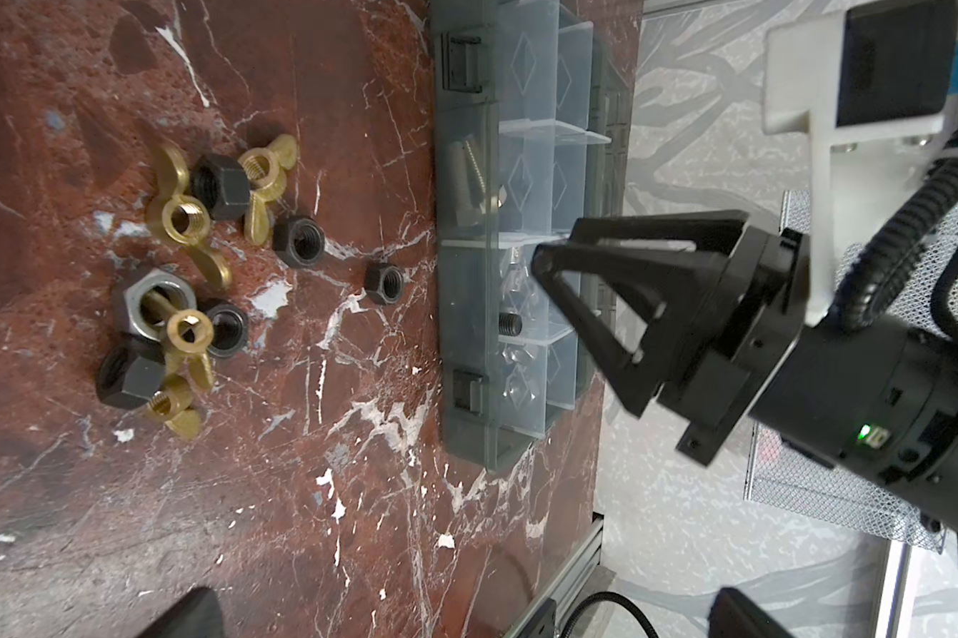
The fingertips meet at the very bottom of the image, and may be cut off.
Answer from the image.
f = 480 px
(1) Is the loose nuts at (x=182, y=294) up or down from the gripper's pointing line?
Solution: Up.
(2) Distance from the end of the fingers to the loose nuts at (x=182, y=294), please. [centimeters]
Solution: 15.1 centimeters.
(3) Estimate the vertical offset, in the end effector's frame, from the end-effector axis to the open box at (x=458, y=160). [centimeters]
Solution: Up by 4.8 centimeters.
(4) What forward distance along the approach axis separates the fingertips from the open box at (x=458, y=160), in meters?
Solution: 0.252 meters.
